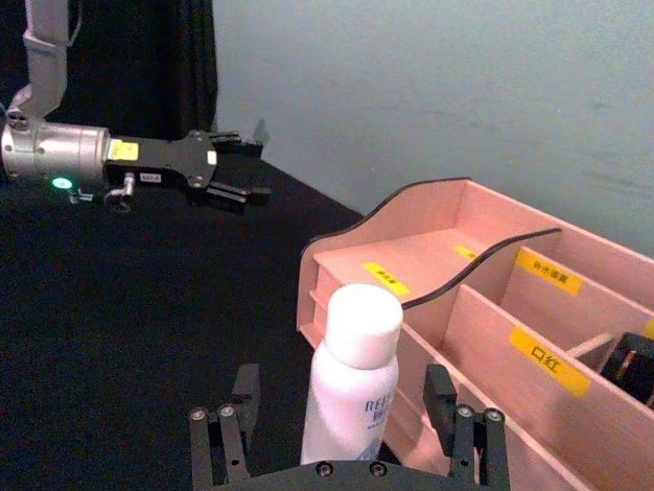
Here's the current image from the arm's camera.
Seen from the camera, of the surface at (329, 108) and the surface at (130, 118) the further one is the surface at (130, 118).
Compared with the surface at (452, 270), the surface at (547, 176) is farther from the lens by 0.07 m.
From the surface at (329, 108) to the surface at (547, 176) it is 0.37 m.
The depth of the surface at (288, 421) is 0.30 m.
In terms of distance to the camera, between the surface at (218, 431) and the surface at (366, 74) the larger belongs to the surface at (366, 74).
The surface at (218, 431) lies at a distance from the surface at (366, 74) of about 0.56 m.
